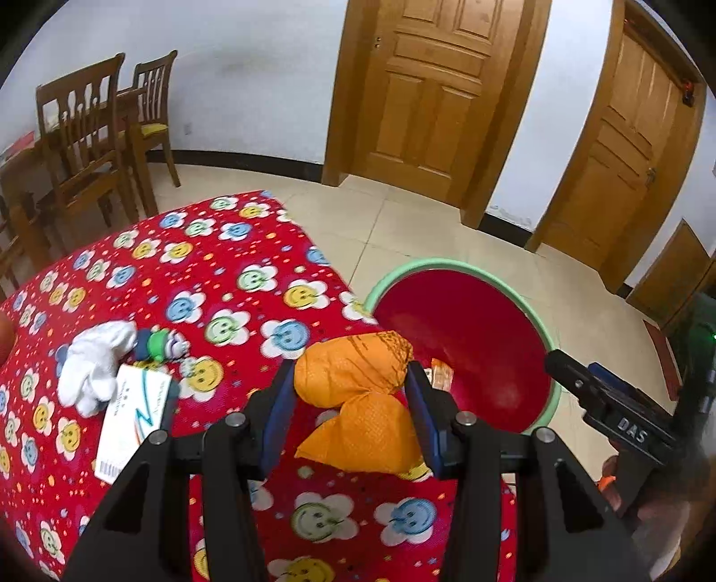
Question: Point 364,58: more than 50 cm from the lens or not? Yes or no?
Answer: Yes.

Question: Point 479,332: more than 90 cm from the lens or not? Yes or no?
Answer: No.

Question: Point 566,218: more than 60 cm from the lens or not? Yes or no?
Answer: Yes.

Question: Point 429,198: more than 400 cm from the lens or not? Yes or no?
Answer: No.

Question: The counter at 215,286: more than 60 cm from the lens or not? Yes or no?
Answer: No.

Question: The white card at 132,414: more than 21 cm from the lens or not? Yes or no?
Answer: No.

